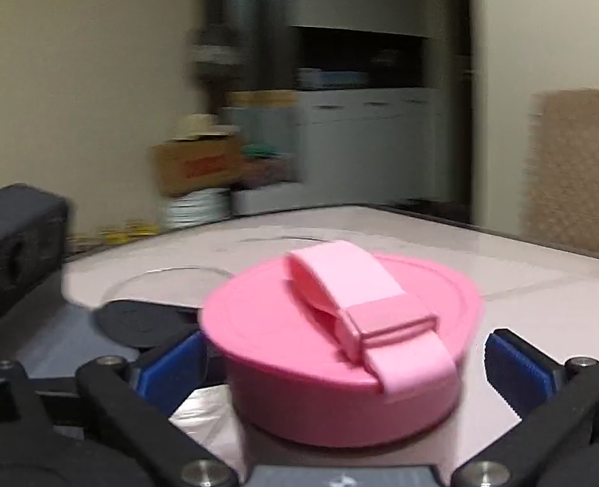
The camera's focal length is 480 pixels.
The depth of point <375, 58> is two hundred ninety-four centimetres.
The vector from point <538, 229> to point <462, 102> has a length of two hundred nine centimetres.
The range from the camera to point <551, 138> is one hundred eight centimetres.
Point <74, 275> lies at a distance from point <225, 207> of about one hundred seventy-one centimetres.
